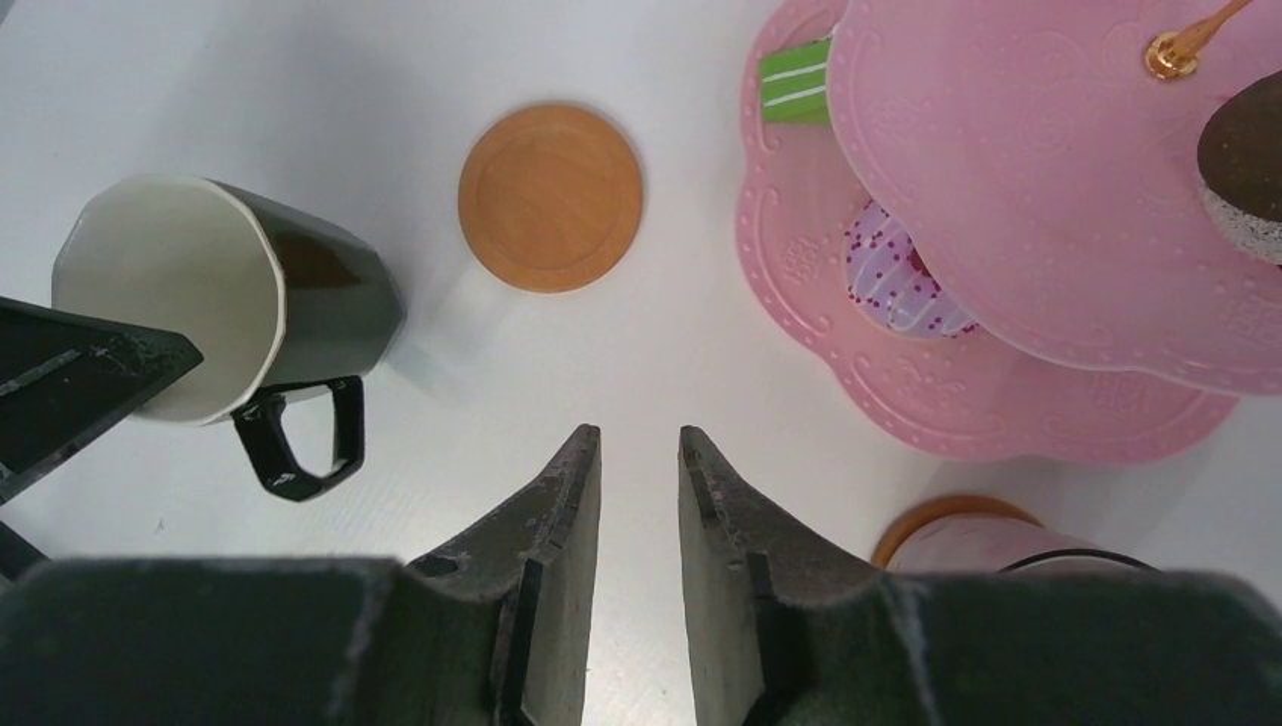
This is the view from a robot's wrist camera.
Query: To reach the brown coaster @ <549, 188> in this image, which way should the pink doughnut @ <901, 298> go vertically? Format: JSON
Result: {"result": "up"}
Query: Someone wants to drag the brown coaster @ <549, 188> to the pink doughnut @ <901, 298>. Do they drag it right or left in the picture? Format: JSON
Result: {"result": "right"}
Query: Can you confirm whether the brown coaster @ <549, 188> is wider than 4 cm? Format: JSON
Result: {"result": true}
